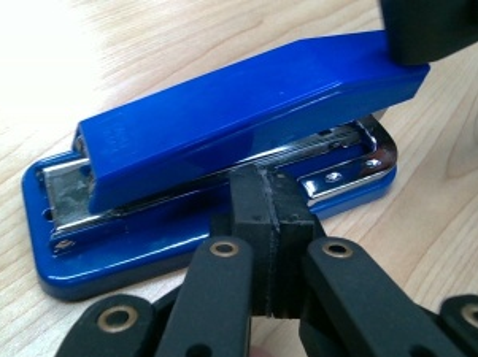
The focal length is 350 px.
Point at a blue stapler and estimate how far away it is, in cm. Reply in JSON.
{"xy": [124, 195], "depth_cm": 9.3}
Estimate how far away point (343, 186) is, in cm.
11.9
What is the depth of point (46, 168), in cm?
10.6
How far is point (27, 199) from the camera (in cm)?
10.7
